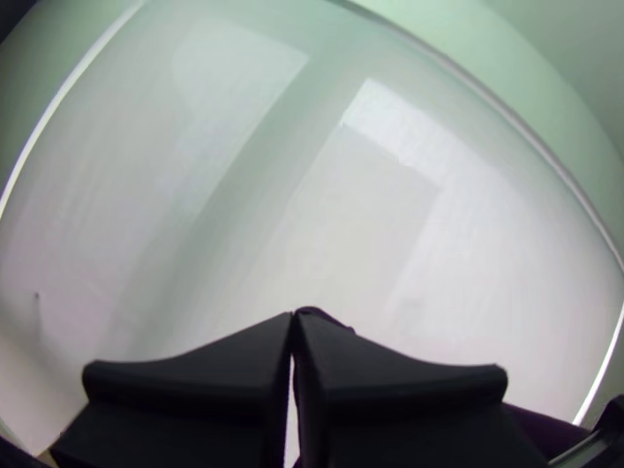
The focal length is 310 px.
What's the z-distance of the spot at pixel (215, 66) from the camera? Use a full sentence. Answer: The camera is separated from the spot at pixel (215, 66) by 21.0 in.
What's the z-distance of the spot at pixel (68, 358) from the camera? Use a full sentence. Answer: The camera is separated from the spot at pixel (68, 358) by 17.6 in.
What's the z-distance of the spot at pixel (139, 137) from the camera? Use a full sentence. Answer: The camera is separated from the spot at pixel (139, 137) by 19.8 in.
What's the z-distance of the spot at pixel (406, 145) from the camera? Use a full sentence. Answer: The camera is separated from the spot at pixel (406, 145) by 22.3 in.
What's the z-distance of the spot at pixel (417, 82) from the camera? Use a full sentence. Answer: The camera is separated from the spot at pixel (417, 82) by 23.1 in.
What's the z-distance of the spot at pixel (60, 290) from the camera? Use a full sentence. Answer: The camera is separated from the spot at pixel (60, 290) by 18.0 in.
